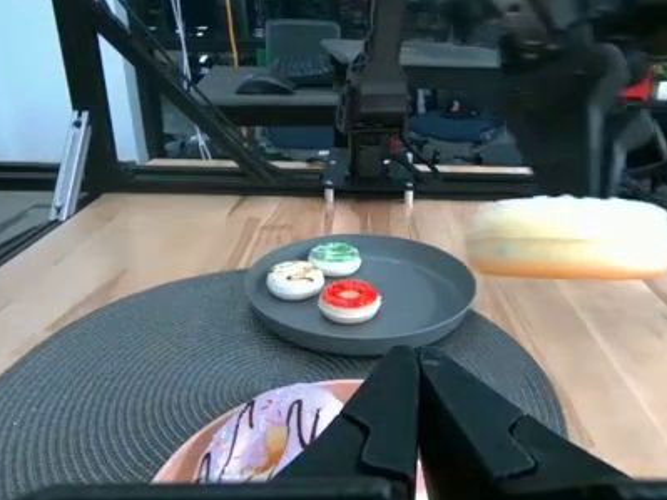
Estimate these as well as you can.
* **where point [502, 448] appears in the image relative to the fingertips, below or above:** Below.
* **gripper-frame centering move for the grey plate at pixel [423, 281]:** 0.041 meters to the right, 0.126 meters down.
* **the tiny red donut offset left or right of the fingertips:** 0.027 meters to the left.
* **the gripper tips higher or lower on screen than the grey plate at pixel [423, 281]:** Lower.
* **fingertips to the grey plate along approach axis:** 0.370 meters.
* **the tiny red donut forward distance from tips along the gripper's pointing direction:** 0.308 meters.
